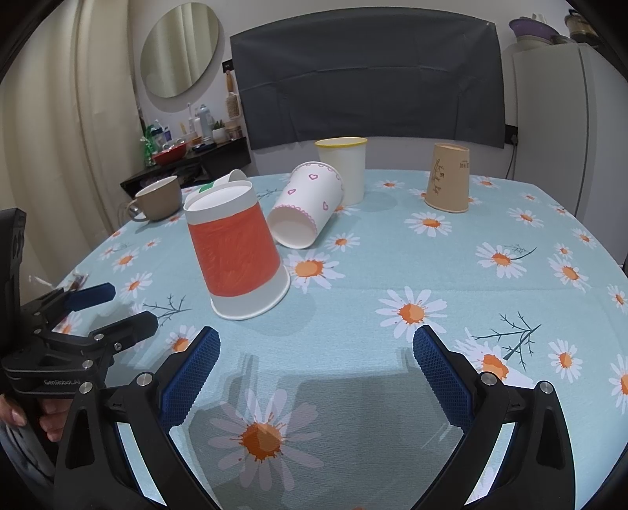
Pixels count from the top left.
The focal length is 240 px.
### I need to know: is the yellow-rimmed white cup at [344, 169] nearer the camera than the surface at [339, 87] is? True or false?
true

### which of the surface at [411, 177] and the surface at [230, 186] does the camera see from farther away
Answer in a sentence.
Between the surface at [411, 177] and the surface at [230, 186], the greater distance from the camera belongs to the surface at [411, 177].

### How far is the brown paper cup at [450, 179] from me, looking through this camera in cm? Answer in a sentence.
In camera coordinates, the brown paper cup at [450, 179] has a depth of 26.8cm.

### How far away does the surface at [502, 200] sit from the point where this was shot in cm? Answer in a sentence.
In camera coordinates, the surface at [502, 200] has a depth of 31.2cm.

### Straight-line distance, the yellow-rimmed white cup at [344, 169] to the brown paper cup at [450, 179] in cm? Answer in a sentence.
The actual distance between the yellow-rimmed white cup at [344, 169] and the brown paper cup at [450, 179] is close to 14.3cm.

